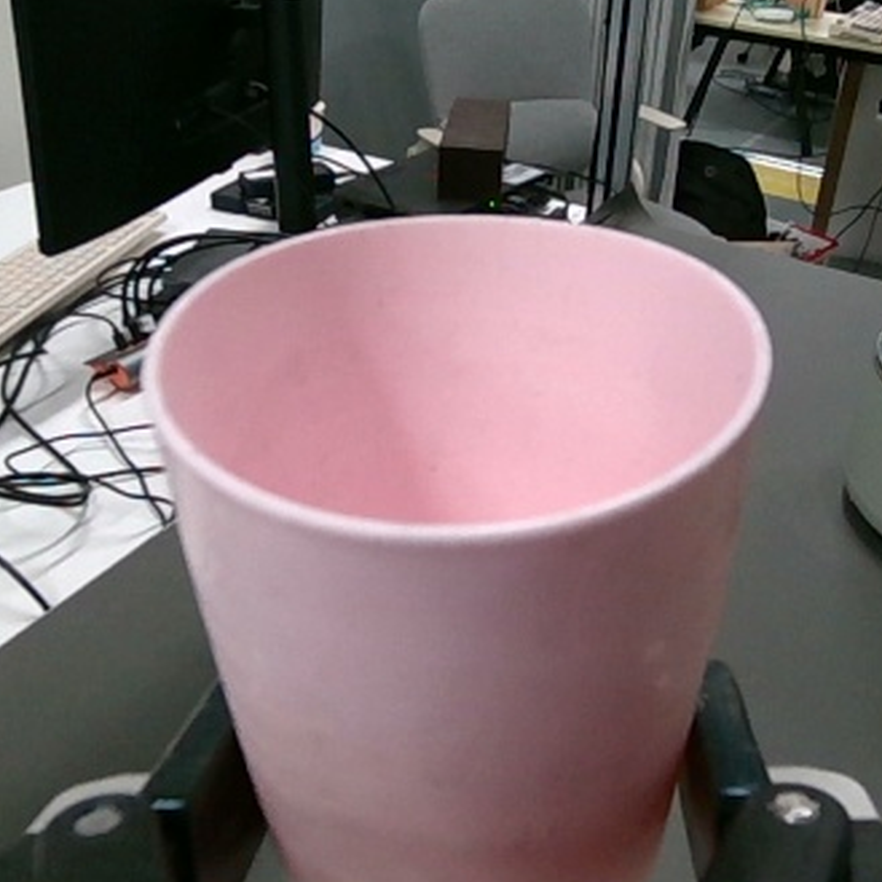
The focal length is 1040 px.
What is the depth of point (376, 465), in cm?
16.0
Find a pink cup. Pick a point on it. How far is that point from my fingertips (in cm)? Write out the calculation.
Where the fingertips would meet: pixel (479, 757), depth ≈ 16.4 cm
Pink cup: pixel (457, 435), depth ≈ 16.3 cm
Ahead = object depth - fingertip depth = 16.3 - 16.4 = -0.1 cm
Right of the fingertips ≈ -0.3 cm
Down from the fingertips ≈ -5.1 cm
Straight-line distance = √(ahead² + right² + down²) = √((-0.1)² + (-0.3)² + (-5.1)²) = 5.1 cm
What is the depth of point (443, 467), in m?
0.16
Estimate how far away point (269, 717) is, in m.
0.11
